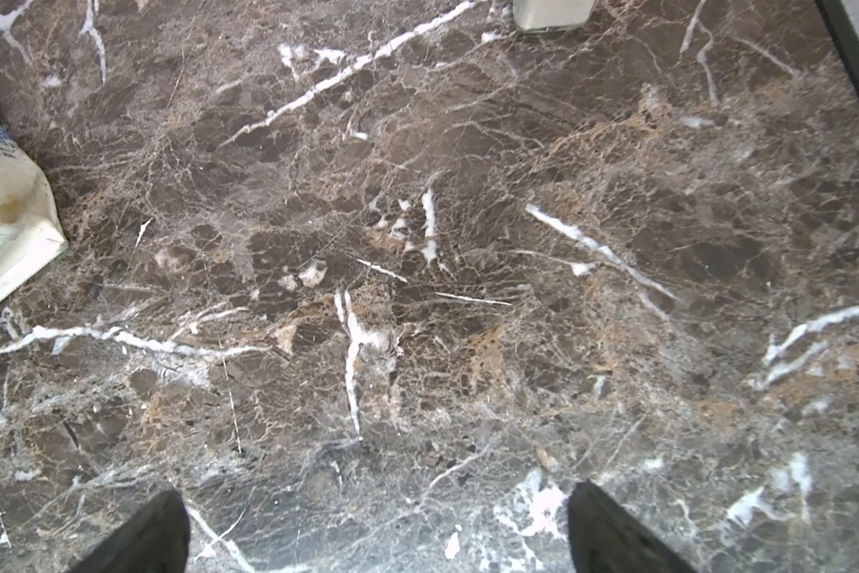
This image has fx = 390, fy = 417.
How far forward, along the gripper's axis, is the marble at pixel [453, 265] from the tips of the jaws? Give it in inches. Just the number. 5.3
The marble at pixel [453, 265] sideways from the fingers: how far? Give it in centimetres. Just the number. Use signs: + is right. 4.1
